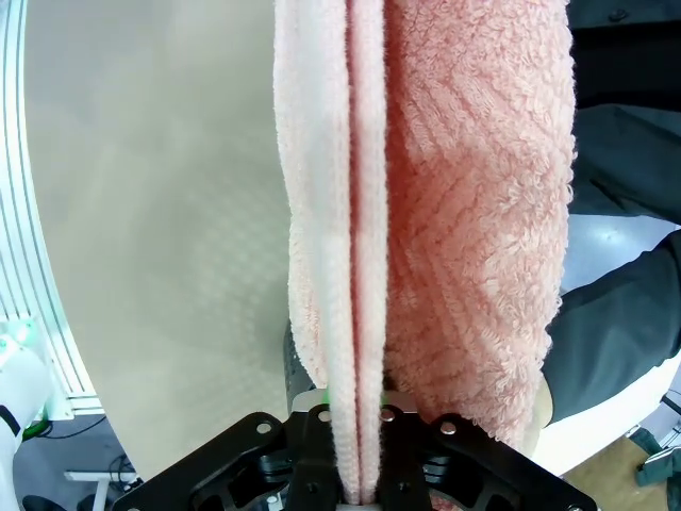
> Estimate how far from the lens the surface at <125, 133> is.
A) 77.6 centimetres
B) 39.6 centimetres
B)
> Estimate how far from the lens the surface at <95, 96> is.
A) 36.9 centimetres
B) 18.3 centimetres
A)
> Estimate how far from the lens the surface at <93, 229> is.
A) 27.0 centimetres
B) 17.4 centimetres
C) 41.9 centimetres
C)
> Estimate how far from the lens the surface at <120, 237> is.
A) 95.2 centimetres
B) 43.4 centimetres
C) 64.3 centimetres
B)
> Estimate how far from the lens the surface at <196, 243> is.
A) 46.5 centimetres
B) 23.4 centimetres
A)
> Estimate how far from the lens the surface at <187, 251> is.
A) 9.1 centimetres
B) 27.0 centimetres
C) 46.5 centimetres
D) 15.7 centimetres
C)
